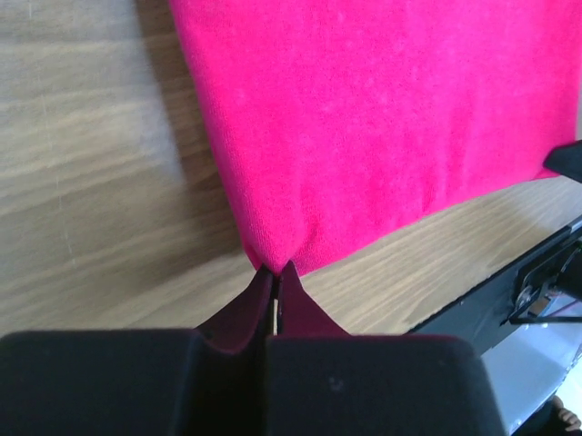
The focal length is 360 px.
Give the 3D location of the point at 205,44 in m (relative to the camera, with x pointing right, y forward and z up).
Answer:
(-0.028, 0.113, 0.057)

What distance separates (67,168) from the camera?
113mm

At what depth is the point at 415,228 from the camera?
236mm

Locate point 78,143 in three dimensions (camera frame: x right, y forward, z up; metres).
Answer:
(-0.068, 0.112, 0.025)

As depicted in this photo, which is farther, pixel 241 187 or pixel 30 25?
pixel 241 187

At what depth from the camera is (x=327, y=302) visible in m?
0.22

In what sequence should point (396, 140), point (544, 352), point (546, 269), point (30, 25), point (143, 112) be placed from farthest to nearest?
point (544, 352)
point (546, 269)
point (396, 140)
point (143, 112)
point (30, 25)

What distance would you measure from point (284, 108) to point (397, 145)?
0.214 ft

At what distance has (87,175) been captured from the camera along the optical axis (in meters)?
0.12

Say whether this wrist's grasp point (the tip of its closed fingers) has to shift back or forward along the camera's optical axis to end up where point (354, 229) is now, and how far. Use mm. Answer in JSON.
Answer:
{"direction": "forward", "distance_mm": 20}

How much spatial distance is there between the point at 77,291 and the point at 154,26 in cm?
9.7

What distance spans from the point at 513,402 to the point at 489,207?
1.831 ft

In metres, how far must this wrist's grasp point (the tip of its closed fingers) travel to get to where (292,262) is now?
0.01

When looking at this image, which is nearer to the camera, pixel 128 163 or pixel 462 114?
pixel 128 163

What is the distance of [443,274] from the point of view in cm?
28.7

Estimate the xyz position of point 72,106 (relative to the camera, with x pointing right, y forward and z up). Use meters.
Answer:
(-0.067, 0.107, 0.035)

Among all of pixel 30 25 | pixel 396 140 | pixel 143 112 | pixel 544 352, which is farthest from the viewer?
pixel 544 352

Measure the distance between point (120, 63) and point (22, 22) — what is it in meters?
0.02

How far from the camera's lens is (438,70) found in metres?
0.17

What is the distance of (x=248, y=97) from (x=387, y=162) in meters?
0.08

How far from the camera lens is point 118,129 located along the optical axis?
0.383 ft

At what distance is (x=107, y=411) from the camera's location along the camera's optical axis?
29 millimetres

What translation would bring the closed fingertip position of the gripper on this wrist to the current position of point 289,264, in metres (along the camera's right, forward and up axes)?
(0.005, -0.013, 0.003)

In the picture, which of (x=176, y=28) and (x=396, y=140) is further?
(x=396, y=140)

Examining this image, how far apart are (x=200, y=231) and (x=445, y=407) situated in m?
0.13

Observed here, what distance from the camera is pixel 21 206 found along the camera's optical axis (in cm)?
11.1

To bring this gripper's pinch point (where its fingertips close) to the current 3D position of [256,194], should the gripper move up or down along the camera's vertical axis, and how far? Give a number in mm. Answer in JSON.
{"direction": "up", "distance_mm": 29}
